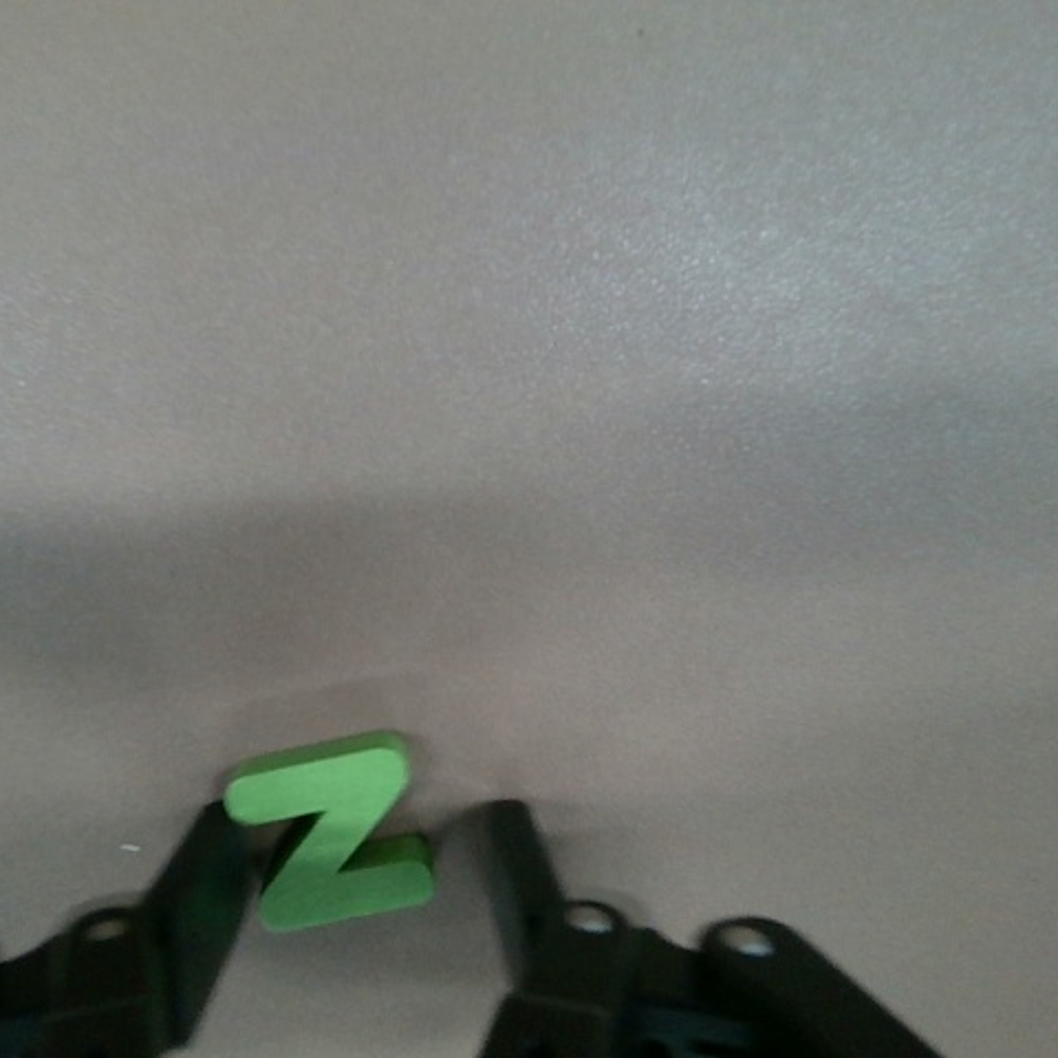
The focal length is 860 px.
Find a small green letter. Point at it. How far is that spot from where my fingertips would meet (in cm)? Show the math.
Where the fingertips would meet: pixel (365, 843), depth ≈ 16.4 cm
Small green letter: pixel (344, 783), depth ≈ 14.2 cm
Ahead = object depth - fingertip depth = 14.2 - 16.4 = -2.2 cm
Right of the fingertips ≈ -0.2 cm
Down from the fingertips ≈ -1.8 cm
Distance = √(ahead² + right² + down²) = √((-2.2)² + (-0.2)² + (-1.8)²) = 2.8 cm
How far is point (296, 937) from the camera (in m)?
0.16
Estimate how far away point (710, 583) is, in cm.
14.8
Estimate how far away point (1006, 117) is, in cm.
13.7
